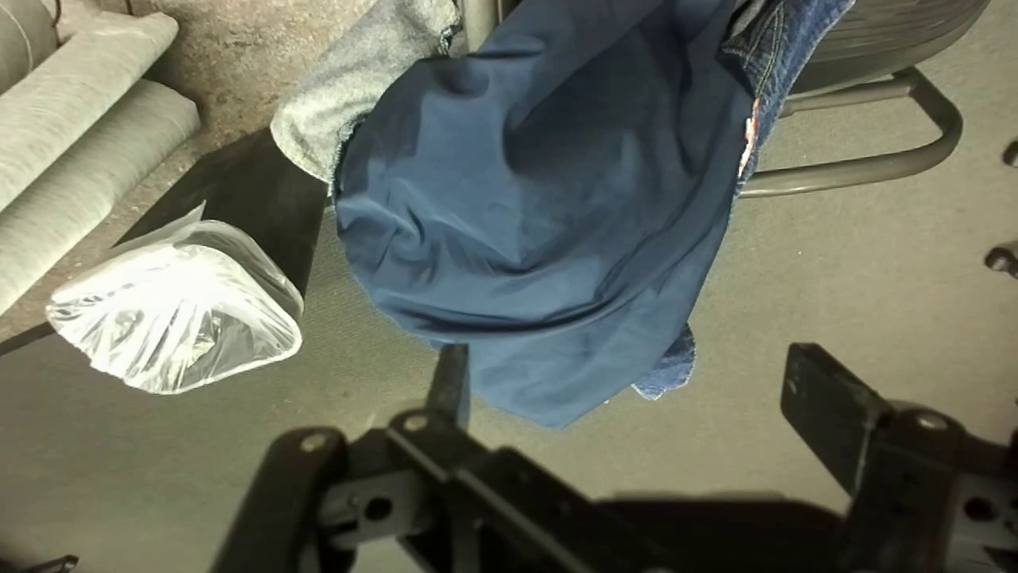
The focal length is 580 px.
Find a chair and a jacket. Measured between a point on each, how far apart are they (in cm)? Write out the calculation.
Chair: at (883, 40), depth: about 70.3 cm
Jacket: at (525, 207), depth: about 29.5 cm
Difference across the image: about 51.1 cm
Depth difference = 70.3 - 29.5 = 40.8 cm
Total distance = sqrt(difference across the image^2 + depth difference^2) = sqrt(51.1^2 + 40.8^2) = 65.4 cm
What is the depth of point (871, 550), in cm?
7.4
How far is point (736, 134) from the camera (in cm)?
39.1
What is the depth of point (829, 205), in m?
1.48
